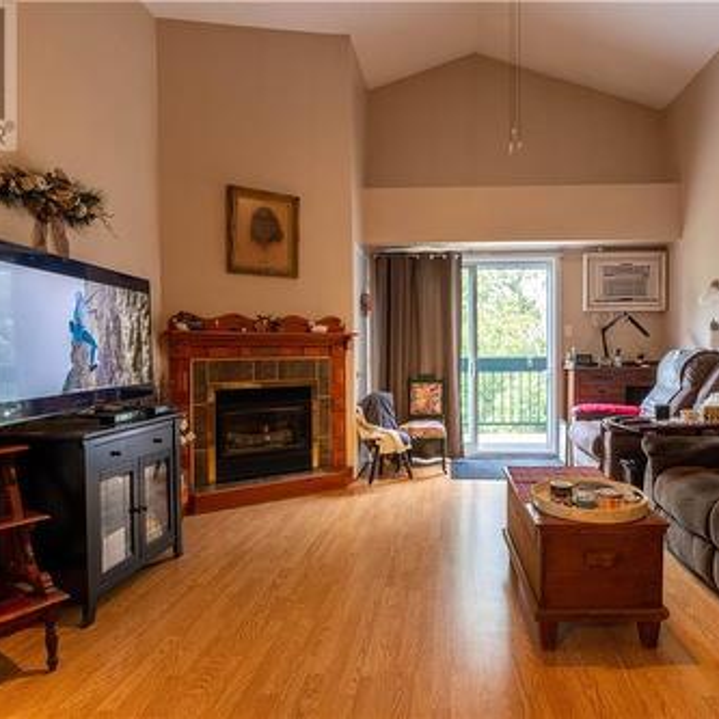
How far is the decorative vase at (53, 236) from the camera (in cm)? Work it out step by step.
Opposite edges: (32, 238), (69, 238)
Real size: about 19.0 cm
Apparent size = 69 - 32 = 37 px
Focal length: about 570 px
Distance from the camera = focal length * real size / apparent size = 570 * 19.0 / 37 = 292.7 cm
